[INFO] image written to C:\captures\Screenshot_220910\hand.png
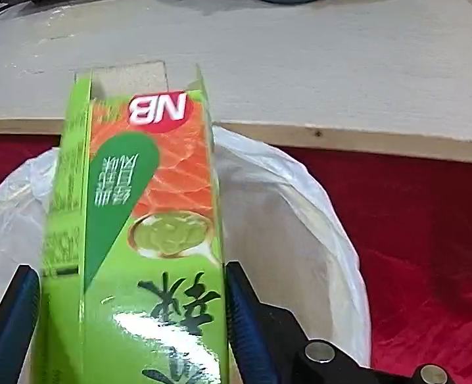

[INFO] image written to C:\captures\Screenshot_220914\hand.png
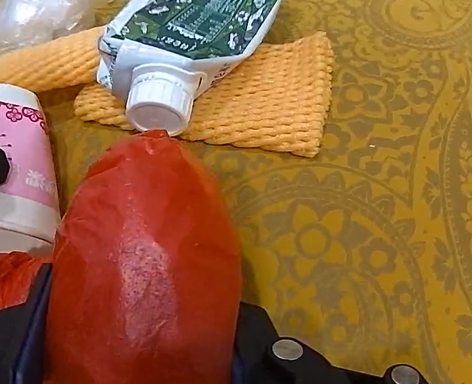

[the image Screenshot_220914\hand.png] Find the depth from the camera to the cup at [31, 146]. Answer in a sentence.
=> The estimated depth of the cup at [31, 146] from the camera is 173 millimetres.
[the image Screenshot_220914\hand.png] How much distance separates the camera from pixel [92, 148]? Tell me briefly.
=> The distance from the camera to pixel [92, 148] is 204 millimetres.
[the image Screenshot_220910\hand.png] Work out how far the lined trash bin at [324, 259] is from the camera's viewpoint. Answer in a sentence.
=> The range from the camera to the lined trash bin at [324, 259] is 191 millimetres.
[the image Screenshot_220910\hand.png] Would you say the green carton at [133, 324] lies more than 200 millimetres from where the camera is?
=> no
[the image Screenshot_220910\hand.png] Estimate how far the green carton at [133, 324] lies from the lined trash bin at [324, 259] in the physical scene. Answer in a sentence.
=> The distance of the lined trash bin at [324, 259] from the green carton at [133, 324] is about 115 millimetres.
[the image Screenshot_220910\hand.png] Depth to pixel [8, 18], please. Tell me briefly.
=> From the lens, pixel [8, 18] is about 459 millimetres away.
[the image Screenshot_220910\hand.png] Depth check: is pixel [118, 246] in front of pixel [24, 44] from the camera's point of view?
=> yes
